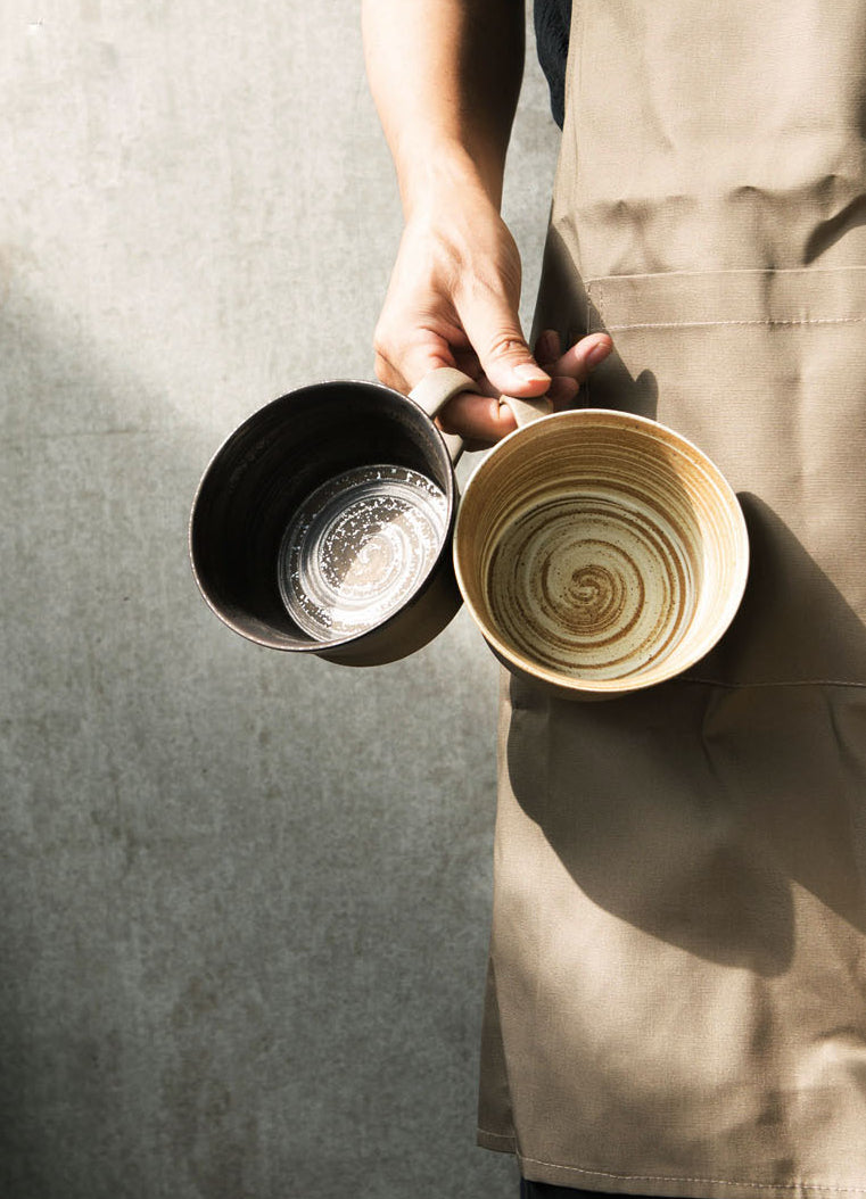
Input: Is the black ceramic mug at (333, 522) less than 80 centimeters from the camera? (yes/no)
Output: Yes
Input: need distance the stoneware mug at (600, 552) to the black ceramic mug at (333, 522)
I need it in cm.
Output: 9.2 centimeters
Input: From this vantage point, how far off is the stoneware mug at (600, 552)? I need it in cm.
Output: 44.8 centimeters
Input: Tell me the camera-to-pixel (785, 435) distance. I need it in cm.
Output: 42.8 centimeters
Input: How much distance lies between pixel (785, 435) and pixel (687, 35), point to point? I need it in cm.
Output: 12.9 centimeters
